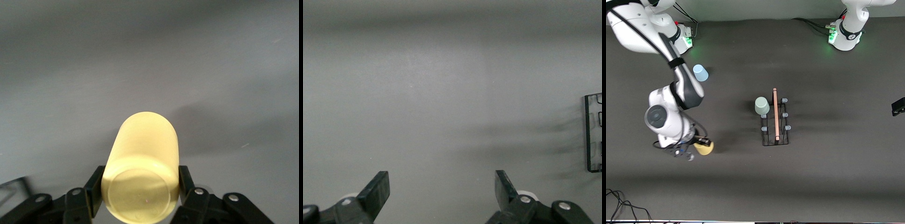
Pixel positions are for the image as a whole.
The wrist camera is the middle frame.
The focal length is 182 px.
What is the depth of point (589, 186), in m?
0.537
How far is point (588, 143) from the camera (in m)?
0.521
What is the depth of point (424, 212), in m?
0.565
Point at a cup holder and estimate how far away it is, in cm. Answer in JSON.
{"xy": [592, 135], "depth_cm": 51.9}
